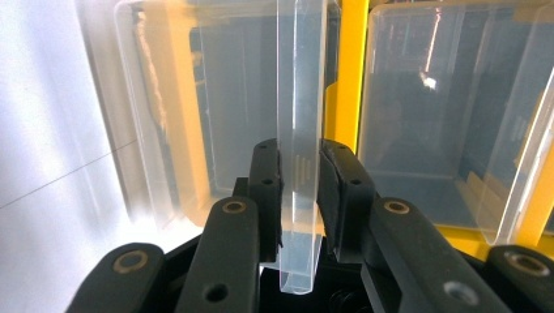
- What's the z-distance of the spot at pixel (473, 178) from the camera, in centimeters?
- 18.1cm
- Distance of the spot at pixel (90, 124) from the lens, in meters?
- 0.131m
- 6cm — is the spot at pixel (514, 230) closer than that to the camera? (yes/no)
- no
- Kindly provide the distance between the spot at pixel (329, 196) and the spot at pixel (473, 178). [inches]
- 5.8in
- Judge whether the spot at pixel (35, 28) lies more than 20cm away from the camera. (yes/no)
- no
